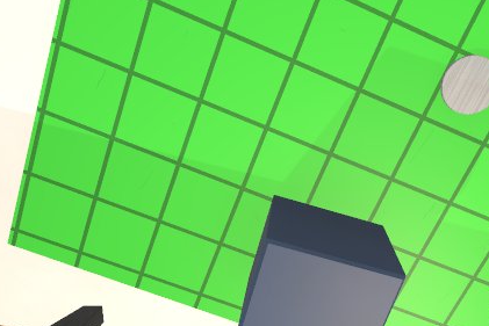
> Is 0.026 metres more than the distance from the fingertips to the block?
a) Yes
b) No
b)
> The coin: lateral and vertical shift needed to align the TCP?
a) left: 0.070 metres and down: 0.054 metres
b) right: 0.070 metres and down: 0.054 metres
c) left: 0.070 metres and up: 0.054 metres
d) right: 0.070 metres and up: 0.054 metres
d)
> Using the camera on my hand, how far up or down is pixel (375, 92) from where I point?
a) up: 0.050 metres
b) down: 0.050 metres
a)
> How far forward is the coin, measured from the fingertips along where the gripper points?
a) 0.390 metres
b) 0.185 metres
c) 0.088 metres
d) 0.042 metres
c)
